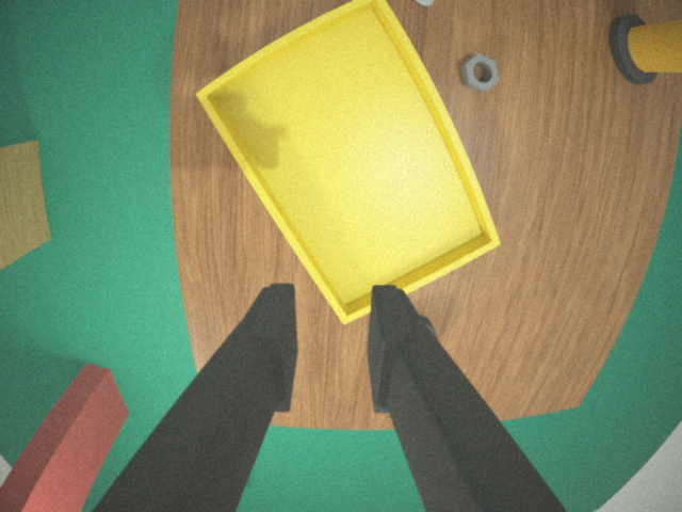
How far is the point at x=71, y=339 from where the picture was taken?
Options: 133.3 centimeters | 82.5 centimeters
133.3 centimeters
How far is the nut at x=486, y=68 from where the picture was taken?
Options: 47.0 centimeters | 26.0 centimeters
26.0 centimeters
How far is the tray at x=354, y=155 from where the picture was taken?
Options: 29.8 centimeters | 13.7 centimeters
29.8 centimeters
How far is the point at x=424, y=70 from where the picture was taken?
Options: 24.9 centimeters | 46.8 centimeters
24.9 centimeters
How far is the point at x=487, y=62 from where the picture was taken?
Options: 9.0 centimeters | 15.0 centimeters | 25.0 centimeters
25.0 centimeters
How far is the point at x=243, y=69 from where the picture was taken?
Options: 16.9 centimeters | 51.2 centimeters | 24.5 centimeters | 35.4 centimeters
24.5 centimeters
